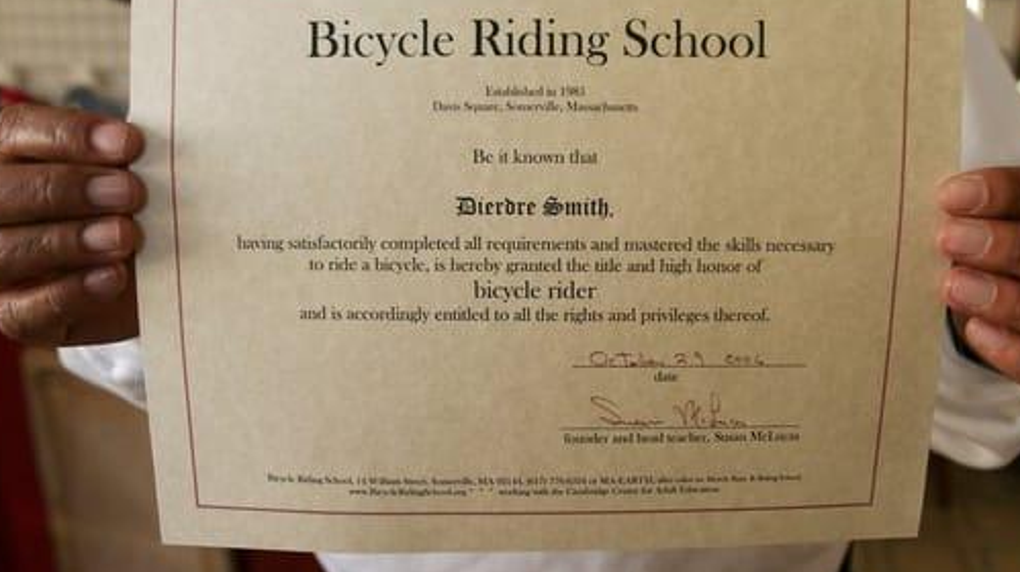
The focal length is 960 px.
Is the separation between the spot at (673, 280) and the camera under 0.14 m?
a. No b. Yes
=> a
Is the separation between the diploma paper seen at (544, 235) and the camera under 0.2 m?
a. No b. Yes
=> a
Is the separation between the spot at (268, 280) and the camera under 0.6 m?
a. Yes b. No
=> a
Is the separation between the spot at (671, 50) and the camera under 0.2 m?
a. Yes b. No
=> b
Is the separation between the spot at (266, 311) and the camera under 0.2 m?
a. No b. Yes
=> a
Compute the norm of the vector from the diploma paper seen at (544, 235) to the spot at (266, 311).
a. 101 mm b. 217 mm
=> a
